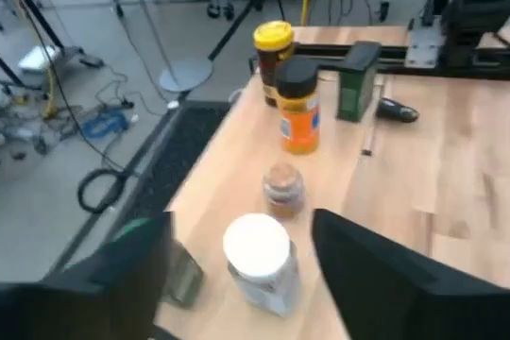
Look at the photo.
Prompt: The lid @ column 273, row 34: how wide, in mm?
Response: 50 mm or so.

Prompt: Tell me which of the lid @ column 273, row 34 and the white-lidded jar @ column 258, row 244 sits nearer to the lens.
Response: I'd say the white-lidded jar.

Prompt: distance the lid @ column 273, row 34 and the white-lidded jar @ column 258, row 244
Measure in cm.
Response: Looks like 28.2 cm.

